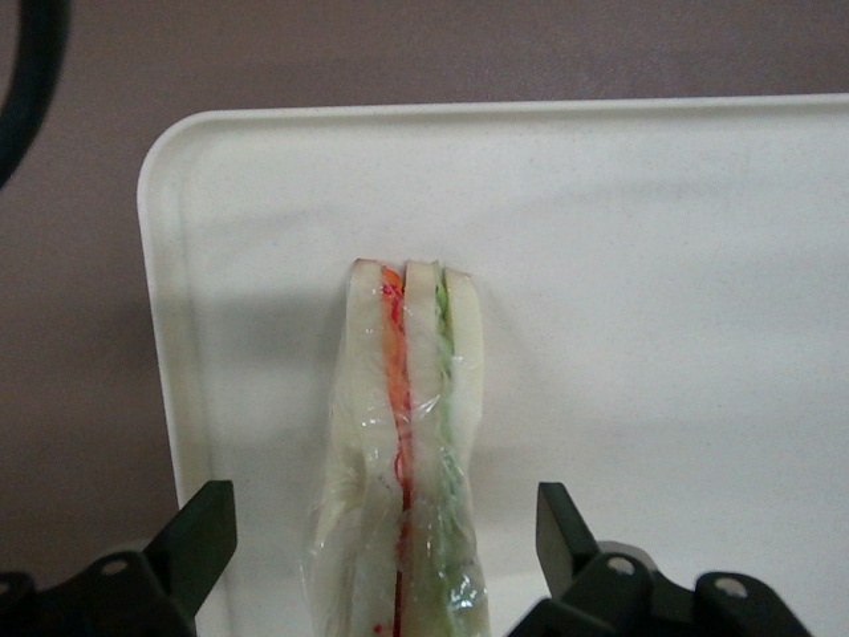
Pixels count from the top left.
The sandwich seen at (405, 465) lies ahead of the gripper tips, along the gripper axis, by 0.012 m.
